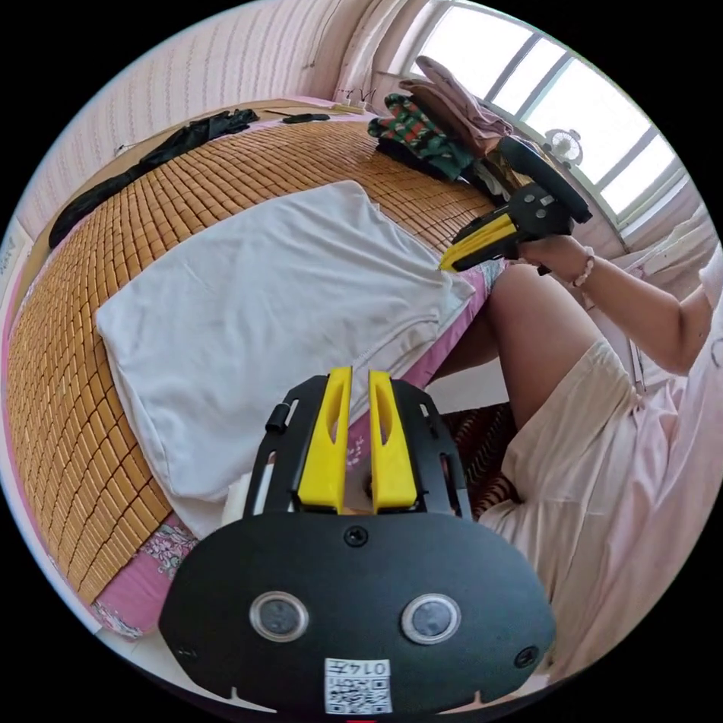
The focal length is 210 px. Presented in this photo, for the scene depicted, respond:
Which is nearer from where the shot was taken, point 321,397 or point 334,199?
point 321,397

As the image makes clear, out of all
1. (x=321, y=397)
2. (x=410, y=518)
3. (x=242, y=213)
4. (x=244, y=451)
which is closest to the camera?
(x=410, y=518)

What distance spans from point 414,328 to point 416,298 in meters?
0.053

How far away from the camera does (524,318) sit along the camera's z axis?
0.349m

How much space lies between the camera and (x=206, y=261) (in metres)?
0.252

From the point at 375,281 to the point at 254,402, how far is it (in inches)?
9.26

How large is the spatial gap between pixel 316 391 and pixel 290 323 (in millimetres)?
180

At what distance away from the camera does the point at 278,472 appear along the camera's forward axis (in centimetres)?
6.5

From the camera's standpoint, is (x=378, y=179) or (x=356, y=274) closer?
(x=356, y=274)

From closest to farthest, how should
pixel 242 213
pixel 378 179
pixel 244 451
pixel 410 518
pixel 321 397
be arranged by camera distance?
pixel 410 518, pixel 321 397, pixel 244 451, pixel 242 213, pixel 378 179

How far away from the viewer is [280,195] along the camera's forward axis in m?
0.355

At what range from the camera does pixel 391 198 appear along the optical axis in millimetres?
426

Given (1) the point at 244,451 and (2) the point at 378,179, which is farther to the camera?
(2) the point at 378,179

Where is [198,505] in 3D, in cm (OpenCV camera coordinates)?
(-18.6, 16.1, 16.5)

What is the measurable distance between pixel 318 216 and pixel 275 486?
41.1cm

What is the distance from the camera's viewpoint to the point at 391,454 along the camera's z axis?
2.86 inches

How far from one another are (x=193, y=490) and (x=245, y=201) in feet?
1.639

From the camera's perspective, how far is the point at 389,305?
0.997 ft

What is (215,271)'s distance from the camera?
0.250 metres

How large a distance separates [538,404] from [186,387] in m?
0.498

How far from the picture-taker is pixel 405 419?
0.285ft

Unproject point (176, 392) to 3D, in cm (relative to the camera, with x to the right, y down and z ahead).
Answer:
(-21.5, 3.4, 19.3)

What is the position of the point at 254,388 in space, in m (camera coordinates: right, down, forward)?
(-0.119, 0.030, 0.220)
